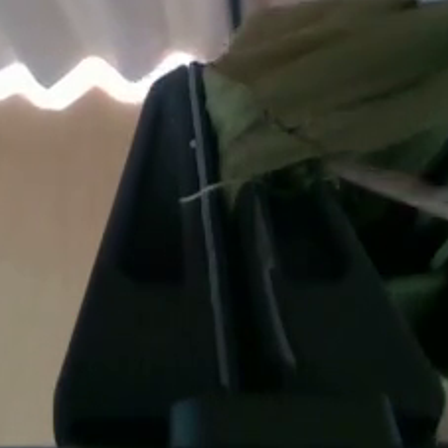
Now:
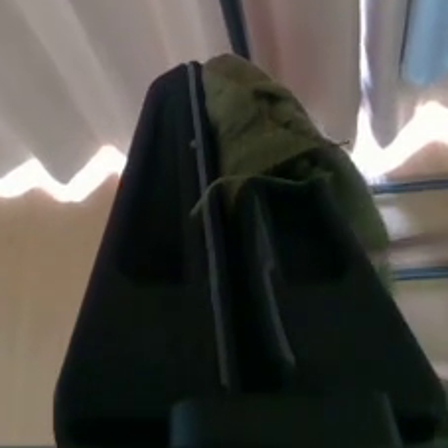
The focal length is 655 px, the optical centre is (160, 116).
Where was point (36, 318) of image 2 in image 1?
[7, 219]
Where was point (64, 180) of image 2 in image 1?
[46, 85]
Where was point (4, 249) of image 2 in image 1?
out of view
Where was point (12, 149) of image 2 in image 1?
out of view
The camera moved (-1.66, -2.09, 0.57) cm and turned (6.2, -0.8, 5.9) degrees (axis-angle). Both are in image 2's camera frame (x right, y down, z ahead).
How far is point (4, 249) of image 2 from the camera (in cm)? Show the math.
Match in image 1: out of view, so can't triangulate
Depth by eye ≈ 141.1 cm
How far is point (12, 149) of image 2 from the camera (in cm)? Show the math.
Match in image 1: out of view, so can't triangulate
Depth by eye ≈ 138.0 cm
